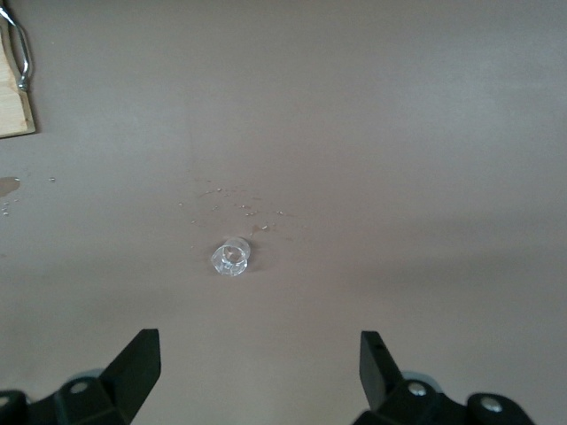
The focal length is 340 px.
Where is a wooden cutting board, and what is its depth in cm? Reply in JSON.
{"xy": [13, 96], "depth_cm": 50.5}
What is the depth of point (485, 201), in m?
0.531
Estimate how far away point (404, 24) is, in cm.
49.4
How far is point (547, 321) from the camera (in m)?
0.559
